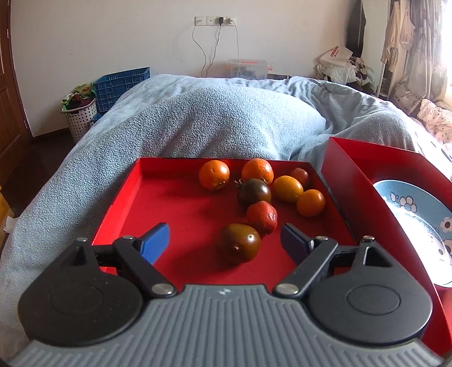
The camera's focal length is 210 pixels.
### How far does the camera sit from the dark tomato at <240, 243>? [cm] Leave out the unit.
16.8

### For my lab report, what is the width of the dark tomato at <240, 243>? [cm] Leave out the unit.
3.5

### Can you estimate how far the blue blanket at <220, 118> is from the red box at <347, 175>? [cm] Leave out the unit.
18.7

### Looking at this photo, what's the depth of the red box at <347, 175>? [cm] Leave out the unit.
24.2

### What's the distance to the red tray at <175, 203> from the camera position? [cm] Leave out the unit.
25.4

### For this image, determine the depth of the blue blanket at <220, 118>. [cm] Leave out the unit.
28.4

